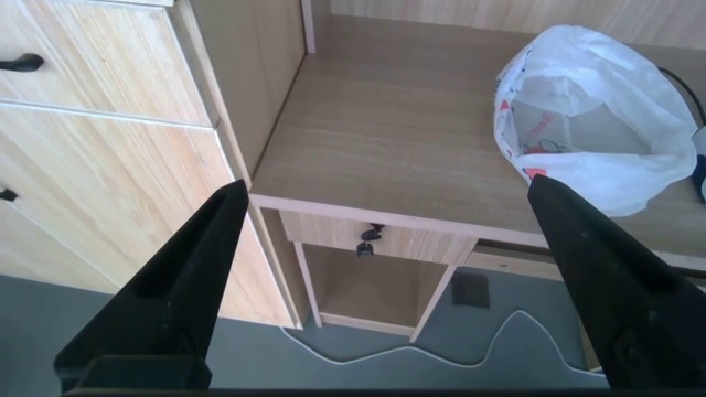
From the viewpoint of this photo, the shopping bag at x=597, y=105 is 0.600 meters away.
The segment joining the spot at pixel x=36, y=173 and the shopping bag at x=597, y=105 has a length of 0.876 meters.
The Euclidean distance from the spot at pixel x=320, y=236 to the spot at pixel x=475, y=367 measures 0.735 meters.
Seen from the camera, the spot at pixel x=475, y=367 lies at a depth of 1.043 meters.
